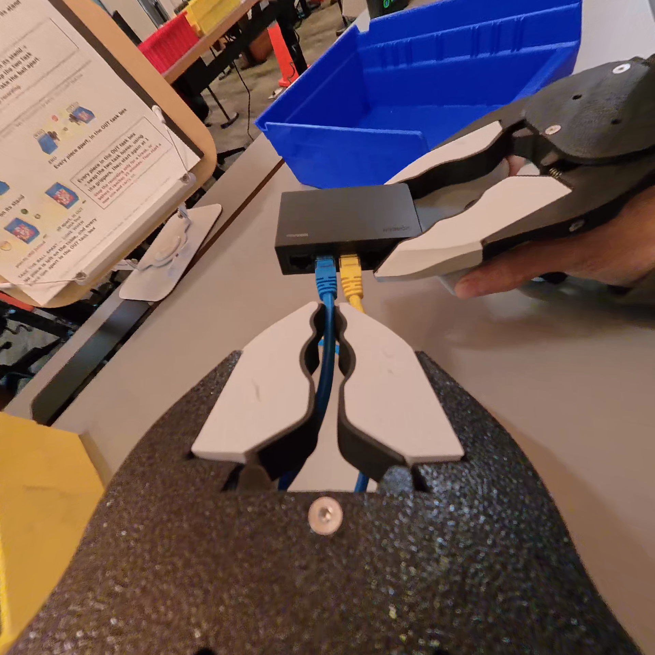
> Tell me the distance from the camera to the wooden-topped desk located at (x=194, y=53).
Approximately 1294 mm
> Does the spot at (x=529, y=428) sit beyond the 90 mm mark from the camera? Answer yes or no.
Yes
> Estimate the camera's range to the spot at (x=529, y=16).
Approximately 266 mm
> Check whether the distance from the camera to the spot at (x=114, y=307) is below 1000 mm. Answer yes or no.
Yes
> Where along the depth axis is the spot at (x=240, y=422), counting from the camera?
Approximately 70 mm
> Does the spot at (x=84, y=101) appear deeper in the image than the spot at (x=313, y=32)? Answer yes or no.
No
